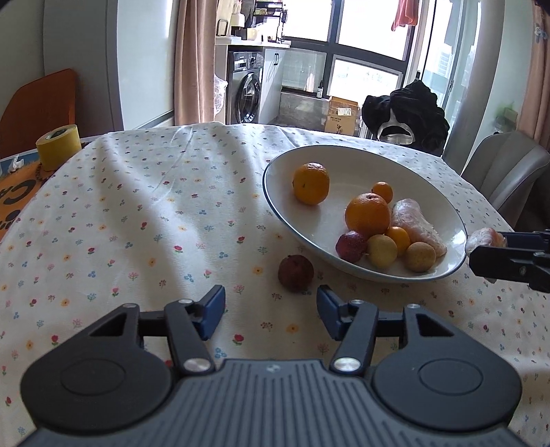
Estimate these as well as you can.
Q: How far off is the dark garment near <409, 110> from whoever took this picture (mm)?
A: 957
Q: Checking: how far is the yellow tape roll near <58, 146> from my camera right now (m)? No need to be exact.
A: 0.28
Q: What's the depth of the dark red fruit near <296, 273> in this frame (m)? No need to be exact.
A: 0.17
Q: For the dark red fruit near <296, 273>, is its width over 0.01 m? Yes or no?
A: yes
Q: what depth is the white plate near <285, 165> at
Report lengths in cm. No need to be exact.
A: 26
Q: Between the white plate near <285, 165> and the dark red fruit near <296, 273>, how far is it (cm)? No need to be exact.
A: 13
